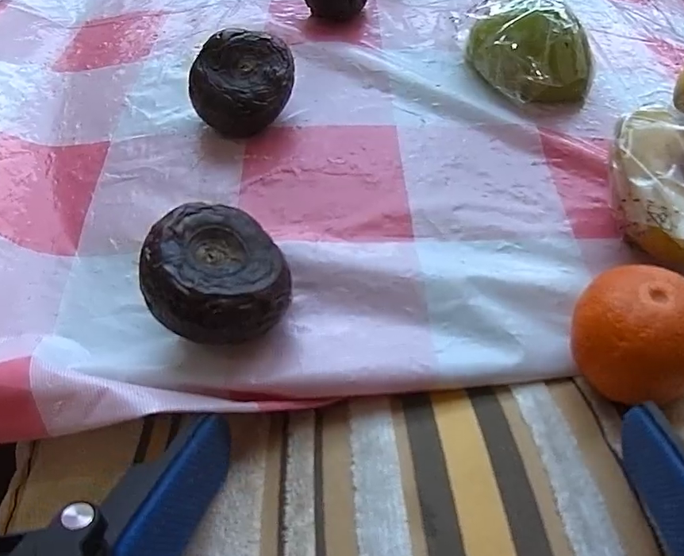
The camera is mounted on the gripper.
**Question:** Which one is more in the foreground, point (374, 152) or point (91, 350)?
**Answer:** Point (91, 350).

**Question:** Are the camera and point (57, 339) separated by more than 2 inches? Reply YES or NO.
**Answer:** YES.

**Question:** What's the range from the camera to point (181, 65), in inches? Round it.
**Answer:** Approx. 8 inches.

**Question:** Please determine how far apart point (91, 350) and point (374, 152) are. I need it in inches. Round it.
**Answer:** Approx. 5 inches.

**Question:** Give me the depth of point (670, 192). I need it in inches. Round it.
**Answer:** Approx. 5 inches.

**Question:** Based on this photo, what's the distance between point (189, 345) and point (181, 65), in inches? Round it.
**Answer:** Approx. 5 inches.

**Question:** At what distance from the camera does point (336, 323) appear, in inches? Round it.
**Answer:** Approx. 5 inches.

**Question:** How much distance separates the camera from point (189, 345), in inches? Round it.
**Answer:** Approx. 5 inches.

